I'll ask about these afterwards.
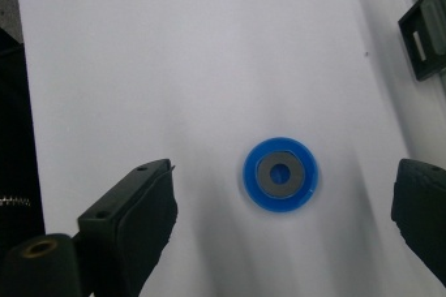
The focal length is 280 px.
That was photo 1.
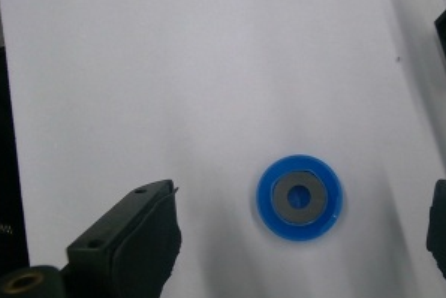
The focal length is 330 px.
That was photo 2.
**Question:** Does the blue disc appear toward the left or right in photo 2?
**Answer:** right

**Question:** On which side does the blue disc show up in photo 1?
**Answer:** right

